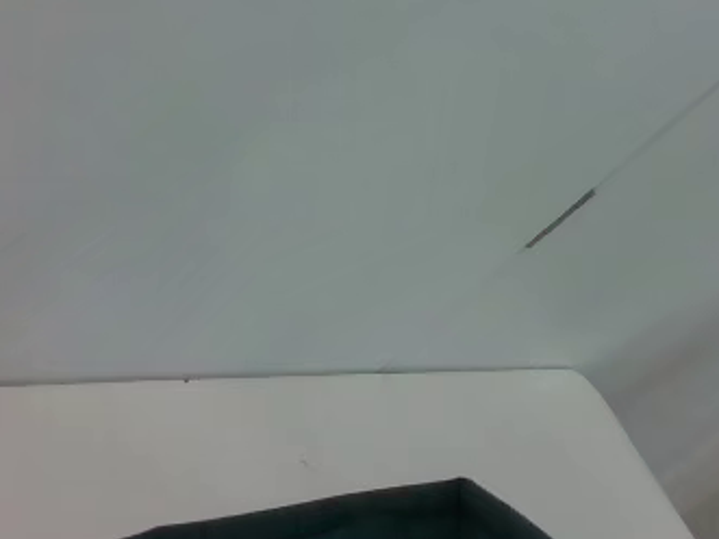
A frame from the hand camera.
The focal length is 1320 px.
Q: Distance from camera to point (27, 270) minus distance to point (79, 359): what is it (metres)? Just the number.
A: -0.070
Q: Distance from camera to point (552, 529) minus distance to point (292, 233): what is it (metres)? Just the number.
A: 0.209
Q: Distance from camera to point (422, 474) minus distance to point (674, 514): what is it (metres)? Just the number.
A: -0.174
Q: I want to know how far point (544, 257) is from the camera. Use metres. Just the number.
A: 0.641
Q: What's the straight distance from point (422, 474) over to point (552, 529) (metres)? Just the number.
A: 0.098
